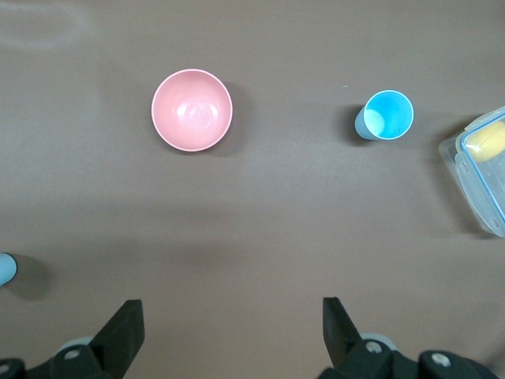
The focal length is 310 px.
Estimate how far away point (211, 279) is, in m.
0.56
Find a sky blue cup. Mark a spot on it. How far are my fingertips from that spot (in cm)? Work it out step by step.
Where the fingertips would meet: pixel (234, 302), depth ≈ 16.4 cm
Sky blue cup: pixel (384, 118), depth ≈ 53.4 cm
Forward = object depth - fingertip depth = 53.4 - 16.4 = 37.0 cm
Right of the fingertips ≈ 24.0 cm
Down from the fingertips ≈ -18.6 cm
Distance = sqrt(forward^2 + right^2 + down^2) = sqrt(37.0^2 + 24.0^2 + (-18.6)^2) = 47.9 cm
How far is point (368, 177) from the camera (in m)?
0.55
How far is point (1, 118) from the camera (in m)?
0.56
